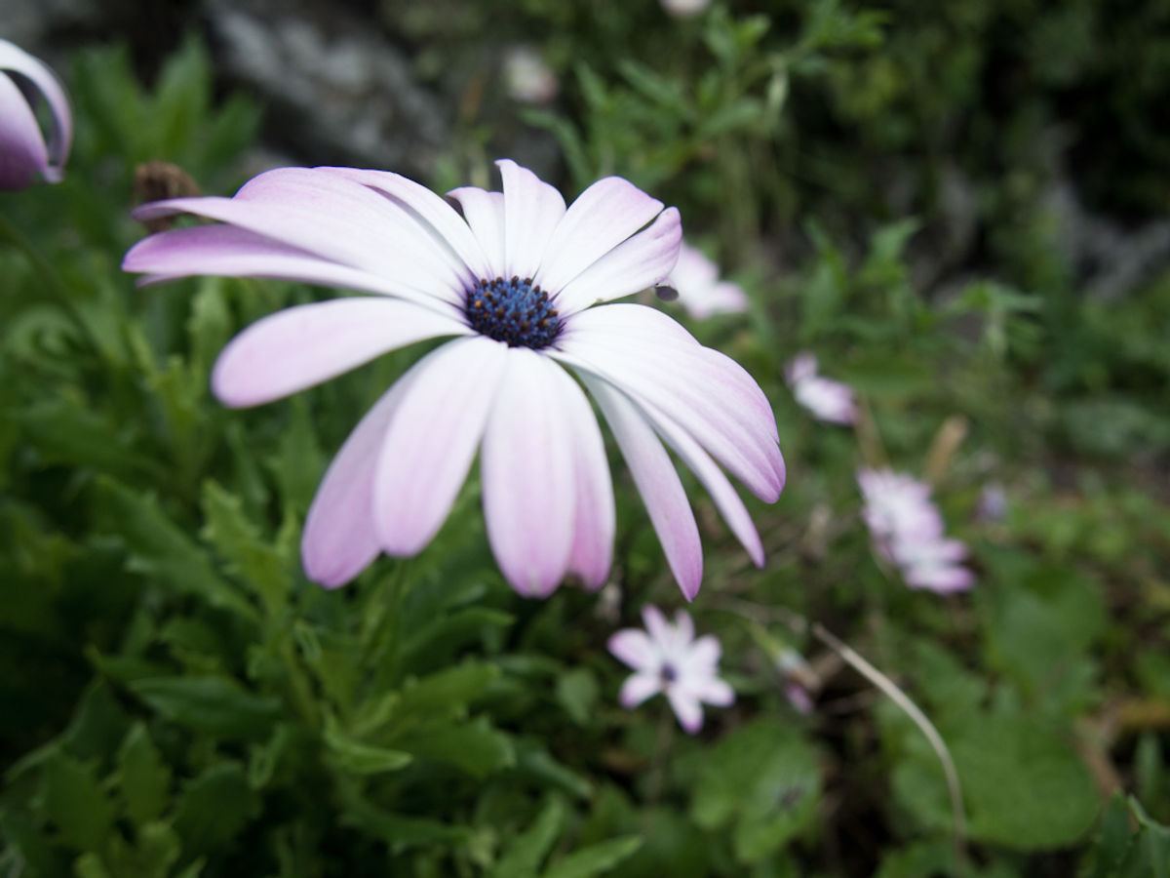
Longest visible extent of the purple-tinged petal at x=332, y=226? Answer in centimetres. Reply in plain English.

Based on the photo, the length of the purple-tinged petal at x=332, y=226 is estimated at 3.4 cm.

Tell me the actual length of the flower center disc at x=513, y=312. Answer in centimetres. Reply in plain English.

Taking its longest dimension, the flower center disc at x=513, y=312 measures about 1.1 cm.

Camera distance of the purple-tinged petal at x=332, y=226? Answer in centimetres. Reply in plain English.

The camera is separated from the purple-tinged petal at x=332, y=226 by 12.0 cm.

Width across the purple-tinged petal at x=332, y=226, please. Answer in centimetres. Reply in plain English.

To grasp the purple-tinged petal at x=332, y=226, the gripper must open about 0.8 cm.

